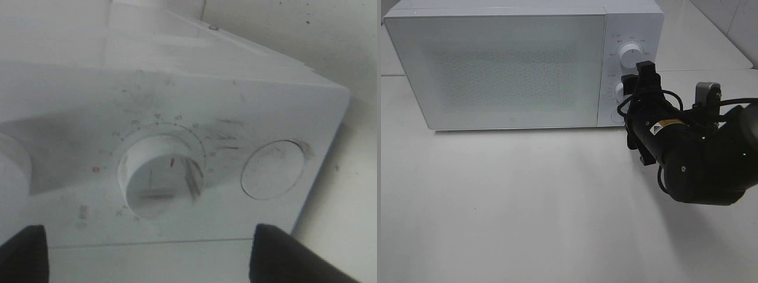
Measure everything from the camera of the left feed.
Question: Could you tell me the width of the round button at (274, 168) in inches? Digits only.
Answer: 1.4

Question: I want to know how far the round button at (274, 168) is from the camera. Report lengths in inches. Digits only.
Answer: 7.3

